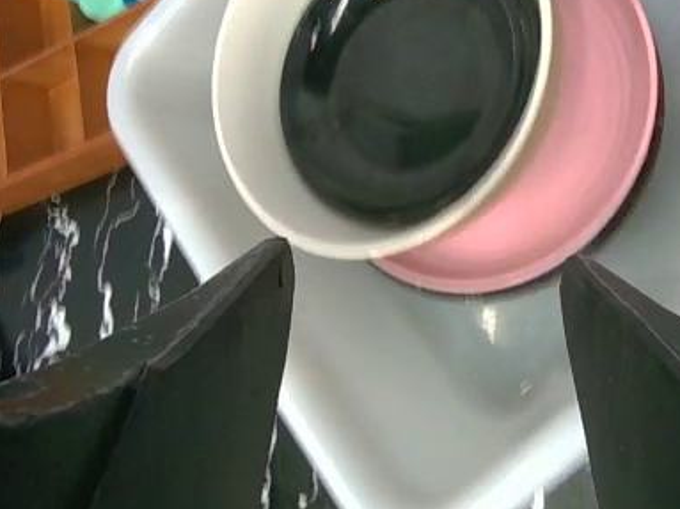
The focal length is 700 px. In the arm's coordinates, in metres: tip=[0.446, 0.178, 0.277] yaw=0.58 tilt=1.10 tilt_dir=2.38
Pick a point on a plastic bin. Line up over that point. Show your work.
Plastic bin: pixel (430, 408)
Where the gripper would land: (619, 293)
Offset right in the picture ≈ -0.094 m
Offset up in the picture ≈ -0.060 m
Picture right, in the arm's axes = (cos(yaw), sin(yaw)) = (cos(0.58), sin(0.58)) = (0.836, 0.548)
Picture up, in the arm's axes = (-sin(yaw), cos(yaw)) = (-0.548, 0.836)
Move = offset right * picture right + offset up * picture up = -0.094 * (0.836, 0.548) + (-0.060) * (-0.548, 0.836) = (-0.046, -0.102) m
Goal = tip + move = (0.446, 0.178) + (-0.046, -0.102) = (0.400, 0.076) m
Distance to move = sqrt((-0.046)^2 + (-0.102)^2) = 0.112 m
Lined up before the move (within 0.02 m)? 0.112 >= 0.02, so no
